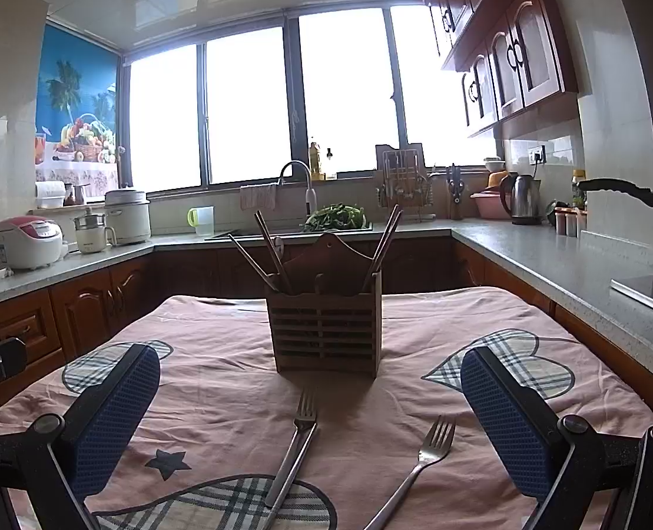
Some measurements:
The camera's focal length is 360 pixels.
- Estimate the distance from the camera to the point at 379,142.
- It's about 2.16 m away.
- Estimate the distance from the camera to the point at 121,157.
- It's about 2.30 m away.
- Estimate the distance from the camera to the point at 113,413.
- It's about 0.08 m away.
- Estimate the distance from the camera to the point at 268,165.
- It's about 2.28 m away.
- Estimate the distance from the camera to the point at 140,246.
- It's about 1.69 m away.
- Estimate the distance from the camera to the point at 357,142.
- It's about 2.18 m away.
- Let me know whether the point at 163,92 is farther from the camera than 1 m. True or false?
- true
